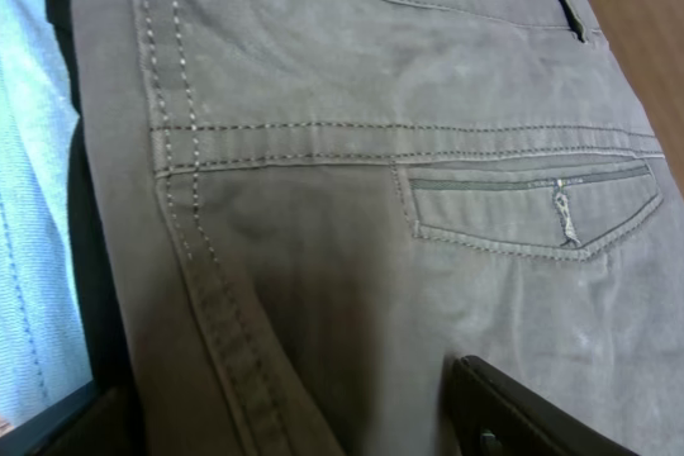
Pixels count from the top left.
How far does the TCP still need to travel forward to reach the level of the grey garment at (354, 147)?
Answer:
4.8 centimeters
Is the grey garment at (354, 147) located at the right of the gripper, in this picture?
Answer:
yes
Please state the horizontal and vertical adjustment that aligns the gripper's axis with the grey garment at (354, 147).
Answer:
right 1.5 centimeters; up 4.2 centimeters
